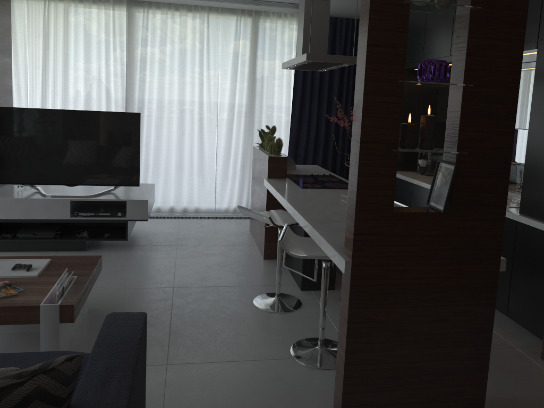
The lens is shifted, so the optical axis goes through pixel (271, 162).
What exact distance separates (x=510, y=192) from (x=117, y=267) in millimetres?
3454

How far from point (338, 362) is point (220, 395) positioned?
608mm

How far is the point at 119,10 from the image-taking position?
5.52 metres

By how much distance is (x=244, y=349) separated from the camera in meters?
2.73

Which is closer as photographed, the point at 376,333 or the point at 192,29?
the point at 376,333

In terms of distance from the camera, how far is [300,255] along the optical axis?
249 cm

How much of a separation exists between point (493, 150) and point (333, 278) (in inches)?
75.5

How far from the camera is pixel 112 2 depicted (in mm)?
5503

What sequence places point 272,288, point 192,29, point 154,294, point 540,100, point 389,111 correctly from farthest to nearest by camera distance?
1. point 192,29
2. point 272,288
3. point 154,294
4. point 540,100
5. point 389,111

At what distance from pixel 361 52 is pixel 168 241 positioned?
334 cm

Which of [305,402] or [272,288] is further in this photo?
[272,288]

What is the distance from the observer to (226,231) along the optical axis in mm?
5215

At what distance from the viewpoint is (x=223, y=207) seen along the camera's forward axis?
6.00 meters

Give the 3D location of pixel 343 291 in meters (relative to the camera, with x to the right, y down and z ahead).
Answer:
(0.33, 0.59, 2.14)

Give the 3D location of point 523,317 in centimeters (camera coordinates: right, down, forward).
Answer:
(168, 104, 314)

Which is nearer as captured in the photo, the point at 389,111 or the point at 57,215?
the point at 389,111

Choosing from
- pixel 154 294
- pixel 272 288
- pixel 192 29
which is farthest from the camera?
pixel 192 29

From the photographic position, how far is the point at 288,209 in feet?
10.5

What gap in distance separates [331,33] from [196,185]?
8.34 feet

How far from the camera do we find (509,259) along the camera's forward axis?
10.8 ft

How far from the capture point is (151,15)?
558 centimetres

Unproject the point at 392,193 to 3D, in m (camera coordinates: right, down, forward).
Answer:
(0.53, 0.14, 2.04)

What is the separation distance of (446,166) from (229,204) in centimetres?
413
